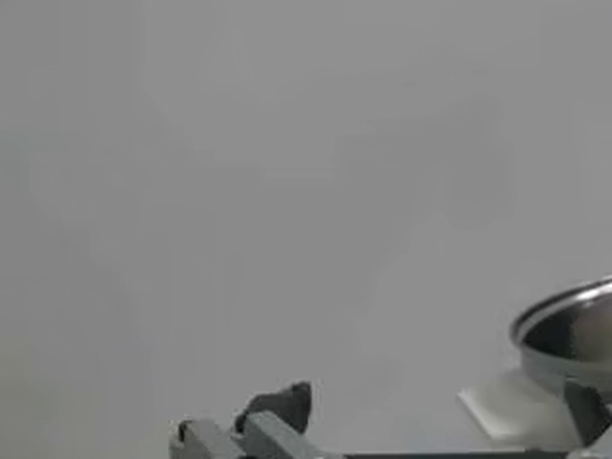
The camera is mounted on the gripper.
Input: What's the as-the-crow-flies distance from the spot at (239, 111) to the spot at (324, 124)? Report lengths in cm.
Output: 8.3 cm.
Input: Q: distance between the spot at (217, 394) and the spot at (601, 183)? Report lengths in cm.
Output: 45.4 cm.
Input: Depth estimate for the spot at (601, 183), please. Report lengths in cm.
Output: 63.6 cm.
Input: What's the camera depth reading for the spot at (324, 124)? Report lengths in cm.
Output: 64.1 cm.
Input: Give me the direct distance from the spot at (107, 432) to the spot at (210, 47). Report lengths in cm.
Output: 39.3 cm.
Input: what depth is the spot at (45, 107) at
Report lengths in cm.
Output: 64.4 cm.
